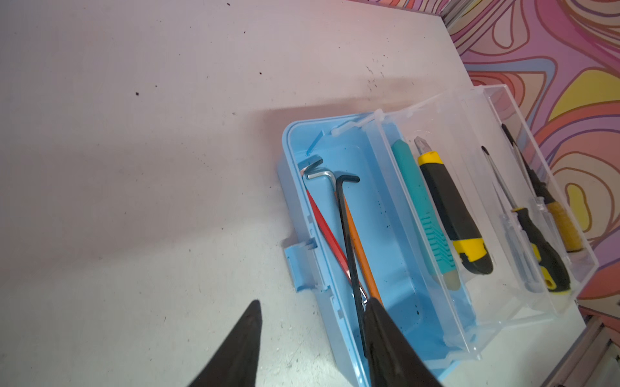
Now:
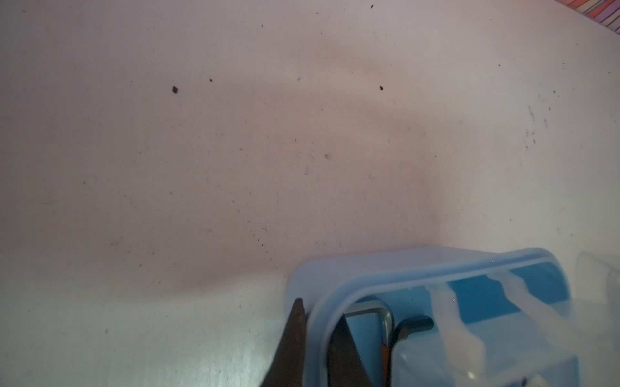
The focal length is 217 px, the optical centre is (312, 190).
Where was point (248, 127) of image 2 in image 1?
[183, 106]
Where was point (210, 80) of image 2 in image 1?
[156, 86]
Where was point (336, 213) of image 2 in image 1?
[245, 141]
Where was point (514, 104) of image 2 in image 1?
[355, 67]
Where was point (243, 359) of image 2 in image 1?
[205, 221]
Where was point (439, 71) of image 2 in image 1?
[297, 58]
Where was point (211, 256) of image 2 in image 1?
[175, 171]
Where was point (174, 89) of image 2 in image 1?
[137, 94]
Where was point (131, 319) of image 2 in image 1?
[138, 205]
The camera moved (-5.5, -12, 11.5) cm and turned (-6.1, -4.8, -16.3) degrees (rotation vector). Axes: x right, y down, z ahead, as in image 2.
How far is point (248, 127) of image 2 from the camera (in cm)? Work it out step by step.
Same point in image 1: (183, 106)
Lens distortion: small
Without the rotation = (183, 106) rotated by (6.1, 4.8, 16.3) degrees = (232, 51)
Shift in y = 51 - 127 = -76 px
Pixels from centre = 51 - 190 = -139 px
Depth = (focal length * move down - pixels from centre * move ahead) / shift = (217 * (-12) - (-139) * 11.5) / (-76) = (-2604 - (-1598.5)) / (-76) = -1005.5 / (-76) = 13.2 cm
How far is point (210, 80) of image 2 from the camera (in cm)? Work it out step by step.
Same point in image 1: (156, 86)
Lens distortion: small, but non-square pixels can throw off triangulation
Depth by eye: about 13.6 cm
